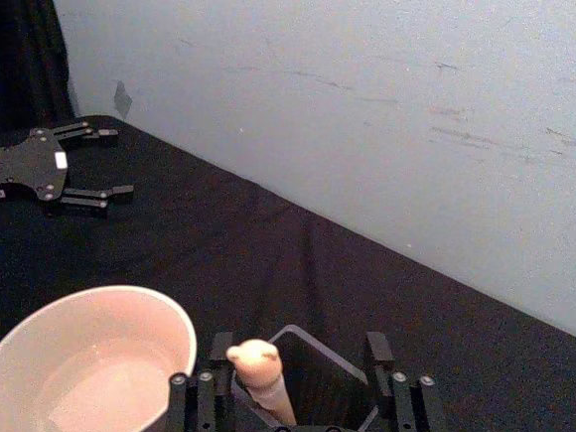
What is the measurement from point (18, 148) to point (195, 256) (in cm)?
20.3

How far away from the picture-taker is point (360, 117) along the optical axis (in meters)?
0.454

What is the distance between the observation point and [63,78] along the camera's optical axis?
34.37 inches

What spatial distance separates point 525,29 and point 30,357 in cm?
46.0

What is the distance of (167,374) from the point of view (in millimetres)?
303

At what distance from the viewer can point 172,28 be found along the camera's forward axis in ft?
1.971

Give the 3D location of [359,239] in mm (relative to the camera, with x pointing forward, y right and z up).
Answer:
(496, 89, -30)

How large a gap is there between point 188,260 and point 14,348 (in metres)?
0.203

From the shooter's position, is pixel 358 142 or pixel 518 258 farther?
pixel 358 142

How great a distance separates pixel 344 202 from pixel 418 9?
0.233m

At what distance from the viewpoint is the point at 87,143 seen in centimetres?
38.9

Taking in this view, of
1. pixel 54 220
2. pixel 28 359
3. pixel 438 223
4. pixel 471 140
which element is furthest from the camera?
pixel 54 220

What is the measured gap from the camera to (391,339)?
366 mm

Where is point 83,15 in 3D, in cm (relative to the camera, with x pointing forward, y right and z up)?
(74.8, -39.4, 38.7)

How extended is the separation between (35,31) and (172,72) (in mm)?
386

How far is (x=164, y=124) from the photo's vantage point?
0.716 m

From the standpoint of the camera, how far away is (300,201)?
0.566 m

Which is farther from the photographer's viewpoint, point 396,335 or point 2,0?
point 2,0

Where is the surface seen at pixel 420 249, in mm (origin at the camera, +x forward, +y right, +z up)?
(469, 158, -41)

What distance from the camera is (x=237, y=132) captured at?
595mm

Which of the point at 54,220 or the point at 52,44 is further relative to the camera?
the point at 52,44

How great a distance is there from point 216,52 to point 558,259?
49.2 centimetres

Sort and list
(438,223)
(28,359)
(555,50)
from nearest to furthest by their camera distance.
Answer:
(28,359) → (555,50) → (438,223)
